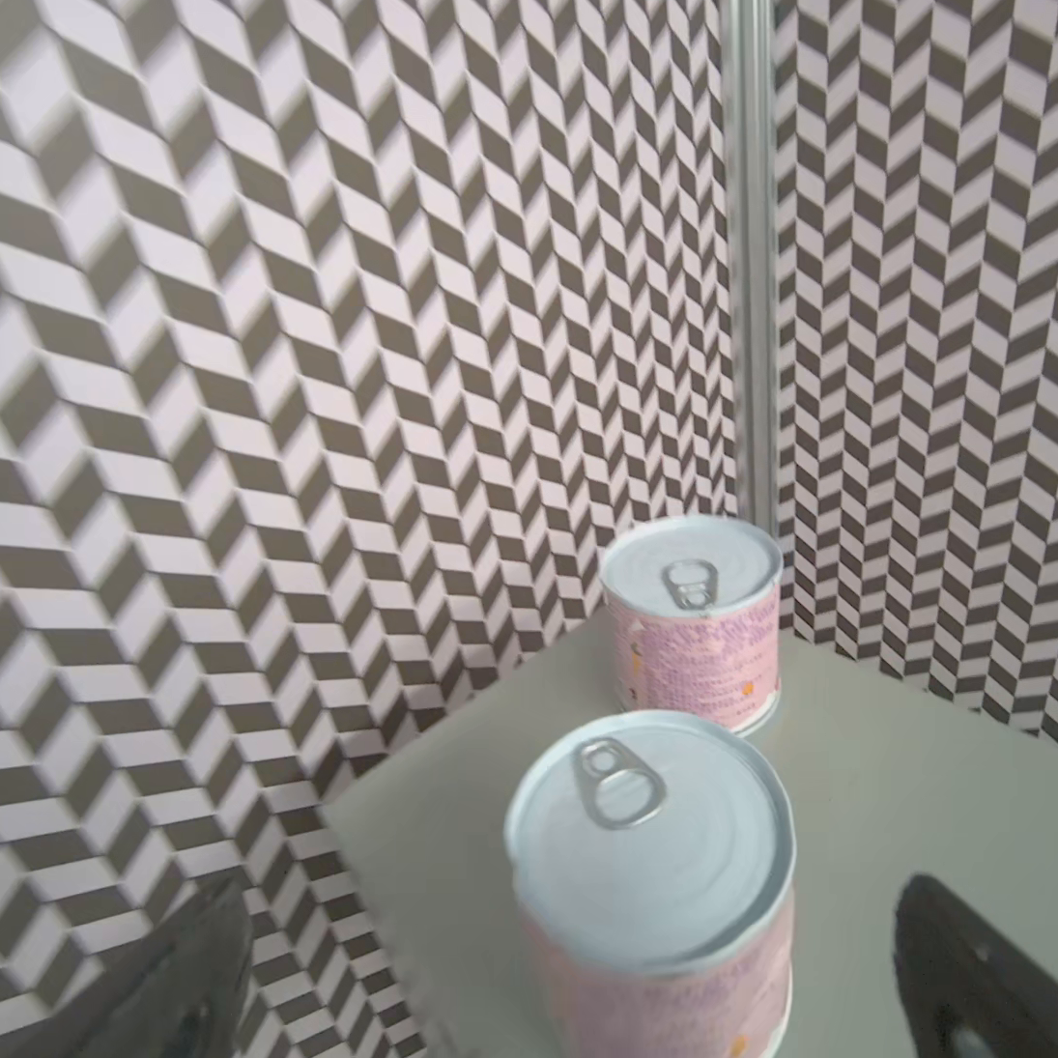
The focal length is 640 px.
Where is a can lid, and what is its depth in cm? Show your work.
Position in the image: (646, 836)
Endpoints: (510, 857), (792, 826)
Apparent size = √((792 - 510)² + (857 - 826)²) = 284 px
True size ≈ 7.2 cm
Distance from the camera = focal length × true size / apparent size = 640 × 7.2 / 284 = 16.2 cm
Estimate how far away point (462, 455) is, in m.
0.442
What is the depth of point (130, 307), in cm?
29.4
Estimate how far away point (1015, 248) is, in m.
0.480
